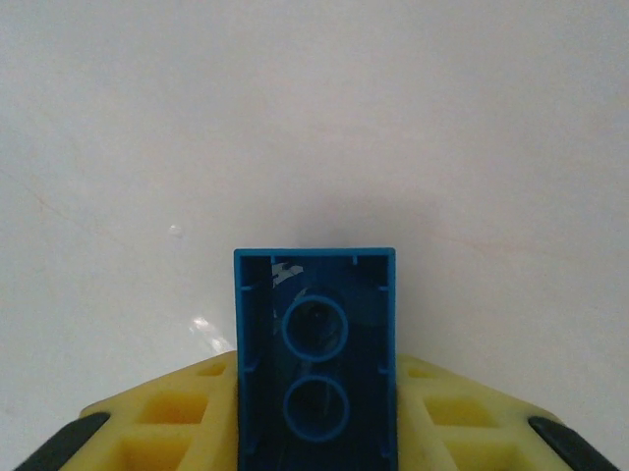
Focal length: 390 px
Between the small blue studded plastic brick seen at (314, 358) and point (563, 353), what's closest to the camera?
The small blue studded plastic brick seen at (314, 358)
